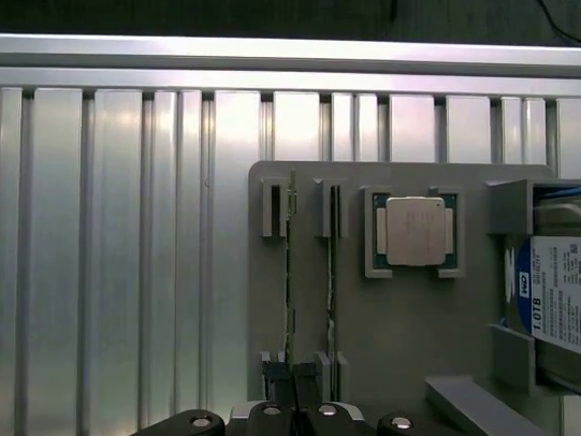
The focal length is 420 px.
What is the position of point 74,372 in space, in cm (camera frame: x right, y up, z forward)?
(-14.1, -10.1, 26.7)

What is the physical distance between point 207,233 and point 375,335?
0.421ft

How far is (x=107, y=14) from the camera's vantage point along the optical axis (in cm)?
110.8

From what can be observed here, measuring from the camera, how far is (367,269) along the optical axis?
26.8cm

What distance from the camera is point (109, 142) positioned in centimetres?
27.5

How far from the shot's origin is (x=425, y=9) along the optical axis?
1209 millimetres

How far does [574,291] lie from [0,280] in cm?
33.8

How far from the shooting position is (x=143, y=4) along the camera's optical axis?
1.120 m

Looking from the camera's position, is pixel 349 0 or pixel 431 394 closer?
pixel 431 394

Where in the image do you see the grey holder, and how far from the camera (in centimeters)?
(401, 319), 27.9 centimeters

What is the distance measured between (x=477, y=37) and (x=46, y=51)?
124.3 centimetres

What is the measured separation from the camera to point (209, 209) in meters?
0.281

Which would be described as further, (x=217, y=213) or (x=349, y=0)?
(x=349, y=0)

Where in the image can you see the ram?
[290, 276]

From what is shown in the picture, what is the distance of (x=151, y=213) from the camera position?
0.908 feet

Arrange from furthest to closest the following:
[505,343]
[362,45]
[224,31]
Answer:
[224,31]
[362,45]
[505,343]

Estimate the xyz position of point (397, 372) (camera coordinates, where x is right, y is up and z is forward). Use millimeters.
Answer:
(70, -101, 278)

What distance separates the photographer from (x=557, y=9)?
4.118 ft

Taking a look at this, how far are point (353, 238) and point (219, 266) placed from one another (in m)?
0.089
